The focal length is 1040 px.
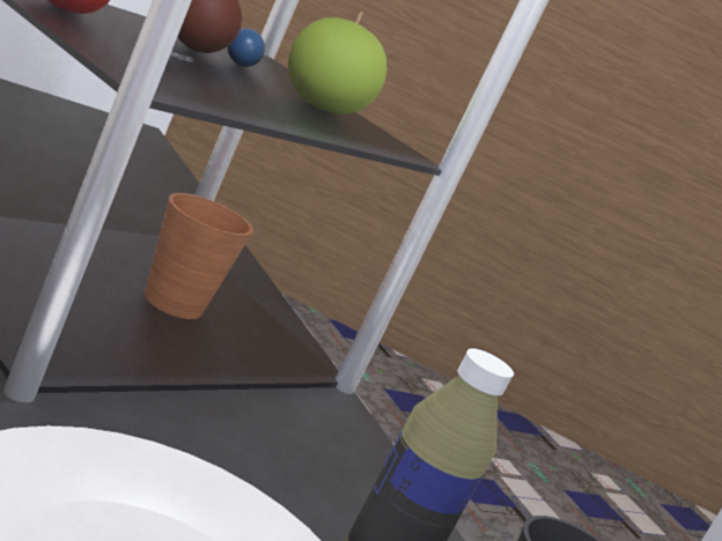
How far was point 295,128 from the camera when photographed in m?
0.725

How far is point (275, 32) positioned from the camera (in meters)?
0.978

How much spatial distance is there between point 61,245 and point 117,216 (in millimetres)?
418

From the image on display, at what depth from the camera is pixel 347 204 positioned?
115.11 inches

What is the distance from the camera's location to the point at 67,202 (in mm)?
1012

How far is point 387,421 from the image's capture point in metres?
2.519

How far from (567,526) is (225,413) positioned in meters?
0.262

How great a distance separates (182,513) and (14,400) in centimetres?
13.5

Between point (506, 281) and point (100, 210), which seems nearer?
point (100, 210)

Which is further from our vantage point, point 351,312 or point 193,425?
point 351,312

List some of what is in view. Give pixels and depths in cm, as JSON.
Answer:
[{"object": "ball", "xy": [247, 47], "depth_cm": 84.8}, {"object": "cup", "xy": [193, 254], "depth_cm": 84.0}, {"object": "bottle", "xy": [435, 461], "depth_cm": 60.4}]

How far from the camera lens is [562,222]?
110.95 inches

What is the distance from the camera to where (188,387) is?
0.765 metres

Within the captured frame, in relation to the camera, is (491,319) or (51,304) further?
(491,319)

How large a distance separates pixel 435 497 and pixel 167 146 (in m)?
0.860

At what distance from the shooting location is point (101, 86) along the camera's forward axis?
161.1cm

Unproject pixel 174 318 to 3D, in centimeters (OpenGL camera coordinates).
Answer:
(-15.5, -4.0, -86.0)

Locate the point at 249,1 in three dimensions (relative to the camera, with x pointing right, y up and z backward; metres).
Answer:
(-0.307, 0.739, -2.854)
